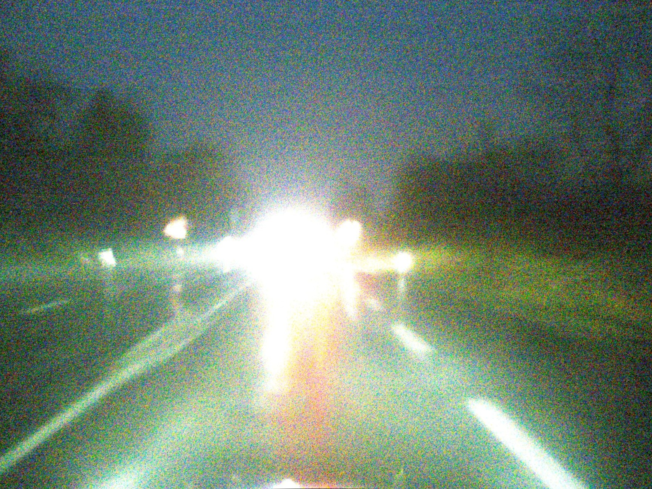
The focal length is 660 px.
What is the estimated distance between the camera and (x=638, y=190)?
21.7 metres

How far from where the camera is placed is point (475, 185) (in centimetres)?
3635

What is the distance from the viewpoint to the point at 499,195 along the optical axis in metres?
33.1

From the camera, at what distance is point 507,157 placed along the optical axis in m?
32.7

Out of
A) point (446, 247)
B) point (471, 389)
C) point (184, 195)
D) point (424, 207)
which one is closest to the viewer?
point (471, 389)

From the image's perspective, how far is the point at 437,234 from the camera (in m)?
45.2

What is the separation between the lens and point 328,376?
24.5 feet

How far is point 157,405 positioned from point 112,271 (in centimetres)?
2964

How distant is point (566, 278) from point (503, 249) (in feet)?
34.2

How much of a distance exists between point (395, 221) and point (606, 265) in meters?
31.4

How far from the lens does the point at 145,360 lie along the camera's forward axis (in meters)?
8.30

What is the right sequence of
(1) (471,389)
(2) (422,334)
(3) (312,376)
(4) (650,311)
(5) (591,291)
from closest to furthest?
(1) (471,389), (3) (312,376), (2) (422,334), (4) (650,311), (5) (591,291)

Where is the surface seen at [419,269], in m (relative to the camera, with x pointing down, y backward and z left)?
(1.24, -34.92, -4.93)

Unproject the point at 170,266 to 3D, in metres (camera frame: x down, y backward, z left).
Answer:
(1.75, -53.94, 12.76)

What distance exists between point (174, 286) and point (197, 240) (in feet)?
13.4

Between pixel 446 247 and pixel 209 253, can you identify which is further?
pixel 209 253

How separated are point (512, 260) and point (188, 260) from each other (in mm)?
30901

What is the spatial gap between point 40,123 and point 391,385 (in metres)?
39.3

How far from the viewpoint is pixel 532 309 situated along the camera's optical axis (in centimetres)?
1743

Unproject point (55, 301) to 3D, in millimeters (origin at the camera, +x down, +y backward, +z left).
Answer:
(1327, -15970, 6597)

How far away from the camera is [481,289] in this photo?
24639 mm

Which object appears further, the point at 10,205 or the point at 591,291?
the point at 10,205

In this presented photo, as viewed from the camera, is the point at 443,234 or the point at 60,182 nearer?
the point at 443,234
